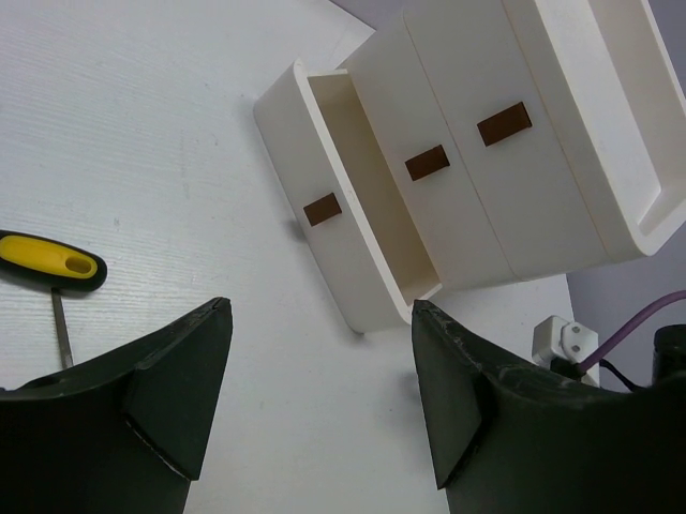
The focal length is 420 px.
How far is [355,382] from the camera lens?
428 millimetres

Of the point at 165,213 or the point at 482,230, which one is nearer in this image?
the point at 165,213

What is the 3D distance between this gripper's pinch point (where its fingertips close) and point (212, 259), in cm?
23.7

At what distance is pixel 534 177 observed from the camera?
0.33 m

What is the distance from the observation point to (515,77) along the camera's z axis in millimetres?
311

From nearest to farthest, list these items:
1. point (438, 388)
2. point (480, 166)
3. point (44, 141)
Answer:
point (438, 388), point (44, 141), point (480, 166)

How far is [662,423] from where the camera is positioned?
0.04 metres

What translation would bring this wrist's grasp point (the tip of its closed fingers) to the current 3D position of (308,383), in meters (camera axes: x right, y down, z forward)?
(-0.020, 0.098, 0.244)

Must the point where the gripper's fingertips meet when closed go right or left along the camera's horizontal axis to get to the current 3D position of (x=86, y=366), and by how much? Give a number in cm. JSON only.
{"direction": "left", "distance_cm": 4.6}

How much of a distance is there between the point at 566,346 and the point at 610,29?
314 mm

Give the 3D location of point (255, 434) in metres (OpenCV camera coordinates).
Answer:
(-0.066, 0.145, 0.351)

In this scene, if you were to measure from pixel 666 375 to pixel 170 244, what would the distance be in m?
0.41

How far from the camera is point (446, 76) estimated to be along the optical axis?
0.34 m

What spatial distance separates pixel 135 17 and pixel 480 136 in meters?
0.32

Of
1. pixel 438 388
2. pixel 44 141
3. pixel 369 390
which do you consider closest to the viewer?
pixel 438 388

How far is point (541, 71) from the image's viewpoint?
0.976 feet

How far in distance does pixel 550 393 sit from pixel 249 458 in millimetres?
327

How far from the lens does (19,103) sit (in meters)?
0.30

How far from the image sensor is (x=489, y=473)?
73 mm

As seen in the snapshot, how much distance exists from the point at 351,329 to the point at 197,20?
34.3cm

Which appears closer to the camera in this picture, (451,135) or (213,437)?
(213,437)

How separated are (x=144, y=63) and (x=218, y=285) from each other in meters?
0.20

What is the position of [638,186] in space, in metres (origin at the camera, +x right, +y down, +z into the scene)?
(0.272, -0.067, 0.373)

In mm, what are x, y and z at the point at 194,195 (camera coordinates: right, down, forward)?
(-122, -57, 365)

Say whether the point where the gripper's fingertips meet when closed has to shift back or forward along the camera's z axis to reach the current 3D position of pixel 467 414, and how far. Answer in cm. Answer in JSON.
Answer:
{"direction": "back", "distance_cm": 6.5}

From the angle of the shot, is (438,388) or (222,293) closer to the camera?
(438,388)

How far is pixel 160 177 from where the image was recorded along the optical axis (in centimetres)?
35.0
